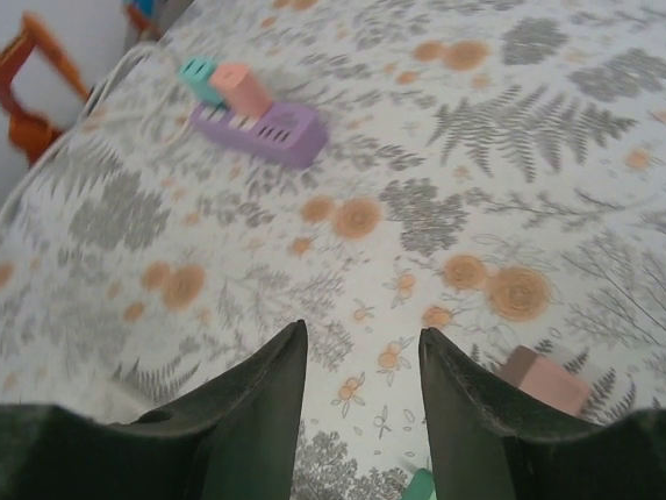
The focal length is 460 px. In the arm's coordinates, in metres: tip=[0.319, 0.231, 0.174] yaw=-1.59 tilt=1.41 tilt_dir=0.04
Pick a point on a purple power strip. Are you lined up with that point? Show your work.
Purple power strip: at (288, 136)
Going straight down, the gripper lands at: (450, 435)
Offset right in the picture ≈ -0.118 m
Offset up in the picture ≈ 0.262 m
Picture right, in the arm's axes = (cos(yaw), sin(yaw)) = (cos(-1.59), sin(-1.59)) = (-0.019, -1.000)
Picture up, in the arm's axes = (-sin(yaw), cos(yaw)) = (1.000, -0.019)
Move = offset right * picture right + offset up * picture up = -0.118 * (-0.019, -1.000) + 0.262 * (1.000, -0.019) = (0.264, 0.113) m
Goal = tip + move = (0.319, 0.231) + (0.264, 0.113) = (0.583, 0.344) m
Length of the move = sqrt(0.264^2 + 0.113^2) = 0.287 m
Lined up (within 0.02 m)? 0.287 >= 0.02, so no
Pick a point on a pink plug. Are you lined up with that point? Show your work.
Pink plug: at (242, 92)
Going straight down, the gripper lands at: (450, 435)
Offset right in the picture ≈ -0.153 m
Offset up in the picture ≈ 0.297 m
Picture right, in the arm's axes = (cos(yaw), sin(yaw)) = (cos(-1.59), sin(-1.59)) = (-0.019, -1.000)
Picture up, in the arm's axes = (-sin(yaw), cos(yaw)) = (1.000, -0.019)
Move = offset right * picture right + offset up * picture up = -0.153 * (-0.019, -1.000) + 0.297 * (1.000, -0.019) = (0.300, 0.147) m
Goal = tip + move = (0.319, 0.231) + (0.300, 0.147) = (0.619, 0.378) m
Length of the move = sqrt(0.300^2 + 0.147^2) = 0.334 m
Lined up (within 0.02 m)? 0.334 >= 0.02, so no
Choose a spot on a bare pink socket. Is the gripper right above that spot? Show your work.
Bare pink socket: at (546, 380)
Going straight down, the gripper lands at: (450, 435)
Offset right in the picture ≈ 0.060 m
Offset up in the picture ≈ 0.019 m
Picture right, in the arm's axes = (cos(yaw), sin(yaw)) = (cos(-1.59), sin(-1.59)) = (-0.019, -1.000)
Picture up, in the arm's axes = (-sin(yaw), cos(yaw)) = (1.000, -0.019)
Move = offset right * picture right + offset up * picture up = 0.060 * (-0.019, -1.000) + 0.019 * (1.000, -0.019) = (0.018, -0.060) m
Goal = tip + move = (0.319, 0.231) + (0.018, -0.060) = (0.337, 0.171) m
Length of the move = sqrt(0.018^2 + (-0.060)^2) = 0.063 m
Lined up (within 0.02 m)? 0.063 >= 0.02, so no
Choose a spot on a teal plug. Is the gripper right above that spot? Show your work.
Teal plug: at (198, 69)
Going straight down, the gripper lands at: (450, 435)
Offset right in the picture ≈ -0.199 m
Offset up in the picture ≈ 0.334 m
Picture right, in the arm's axes = (cos(yaw), sin(yaw)) = (cos(-1.59), sin(-1.59)) = (-0.019, -1.000)
Picture up, in the arm's axes = (-sin(yaw), cos(yaw)) = (1.000, -0.019)
Move = offset right * picture right + offset up * picture up = -0.199 * (-0.019, -1.000) + 0.334 * (1.000, -0.019) = (0.338, 0.193) m
Goal = tip + move = (0.319, 0.231) + (0.338, 0.193) = (0.657, 0.424) m
Length of the move = sqrt(0.338^2 + 0.193^2) = 0.389 m
Lined up (within 0.02 m)? 0.389 >= 0.02, so no
